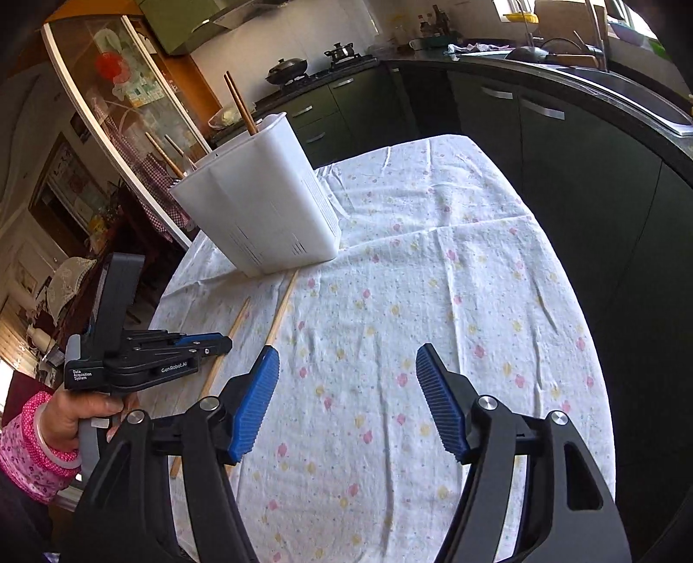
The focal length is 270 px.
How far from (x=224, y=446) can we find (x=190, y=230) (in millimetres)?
1368

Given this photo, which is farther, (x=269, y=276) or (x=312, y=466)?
(x=269, y=276)

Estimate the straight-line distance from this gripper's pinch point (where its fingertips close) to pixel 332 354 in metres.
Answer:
0.092

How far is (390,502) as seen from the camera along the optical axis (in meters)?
0.128

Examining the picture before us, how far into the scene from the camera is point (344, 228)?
317 millimetres

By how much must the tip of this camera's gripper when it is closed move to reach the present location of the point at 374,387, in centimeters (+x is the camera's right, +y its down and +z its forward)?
(2.1, 3.8, 5.8)

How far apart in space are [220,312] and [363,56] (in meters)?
2.062

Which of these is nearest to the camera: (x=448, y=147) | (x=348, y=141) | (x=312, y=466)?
(x=312, y=466)

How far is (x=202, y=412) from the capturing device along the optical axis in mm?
67

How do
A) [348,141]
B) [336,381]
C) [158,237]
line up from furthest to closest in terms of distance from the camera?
[348,141]
[158,237]
[336,381]

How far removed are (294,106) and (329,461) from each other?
72.03 inches

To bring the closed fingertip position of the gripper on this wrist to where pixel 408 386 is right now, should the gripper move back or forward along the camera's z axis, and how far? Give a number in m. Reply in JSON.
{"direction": "forward", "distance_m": 0.048}

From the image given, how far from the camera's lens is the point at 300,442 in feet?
0.586

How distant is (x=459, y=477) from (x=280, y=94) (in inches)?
81.45

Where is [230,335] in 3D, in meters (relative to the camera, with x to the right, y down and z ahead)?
(-0.128, 0.056, 0.279)

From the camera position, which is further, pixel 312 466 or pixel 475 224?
pixel 475 224

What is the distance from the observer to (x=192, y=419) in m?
0.064

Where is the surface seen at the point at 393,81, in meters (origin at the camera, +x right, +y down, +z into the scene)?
(0.308, -1.275, 1.282)

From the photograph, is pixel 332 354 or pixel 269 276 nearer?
pixel 332 354

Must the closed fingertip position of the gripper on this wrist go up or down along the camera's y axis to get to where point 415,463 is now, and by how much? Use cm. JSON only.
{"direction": "down", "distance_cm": 7.8}

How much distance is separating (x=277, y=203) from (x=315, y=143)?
168.5cm

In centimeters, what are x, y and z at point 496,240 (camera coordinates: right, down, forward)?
(14.3, -4.3, 22.0)

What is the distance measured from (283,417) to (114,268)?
0.175m

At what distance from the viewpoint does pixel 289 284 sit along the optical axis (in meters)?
0.290

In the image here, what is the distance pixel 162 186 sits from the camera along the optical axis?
107.0 centimetres

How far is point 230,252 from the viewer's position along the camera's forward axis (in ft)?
0.966

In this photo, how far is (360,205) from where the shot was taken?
337 millimetres
